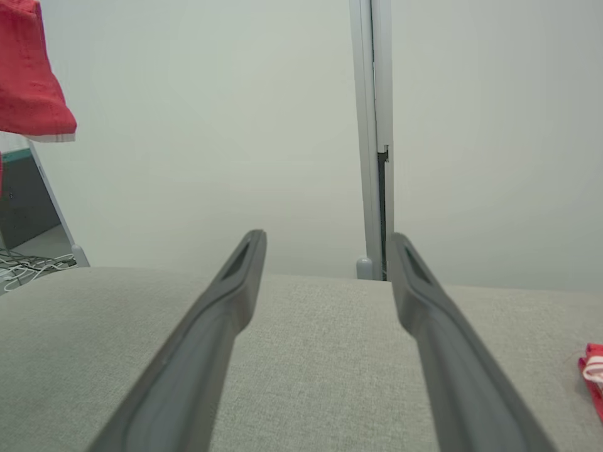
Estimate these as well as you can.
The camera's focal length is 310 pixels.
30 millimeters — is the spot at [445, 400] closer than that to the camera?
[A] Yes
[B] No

[B]

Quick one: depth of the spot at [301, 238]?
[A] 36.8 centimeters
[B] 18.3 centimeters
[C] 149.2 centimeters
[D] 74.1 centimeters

[D]

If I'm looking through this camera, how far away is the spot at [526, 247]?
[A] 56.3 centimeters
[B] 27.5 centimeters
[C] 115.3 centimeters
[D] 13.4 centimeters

[A]

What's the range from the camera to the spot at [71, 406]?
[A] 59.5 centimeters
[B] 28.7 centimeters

[B]

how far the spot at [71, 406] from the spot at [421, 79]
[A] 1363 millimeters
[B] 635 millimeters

[B]

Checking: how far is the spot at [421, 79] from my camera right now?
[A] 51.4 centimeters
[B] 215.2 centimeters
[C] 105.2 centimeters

[A]

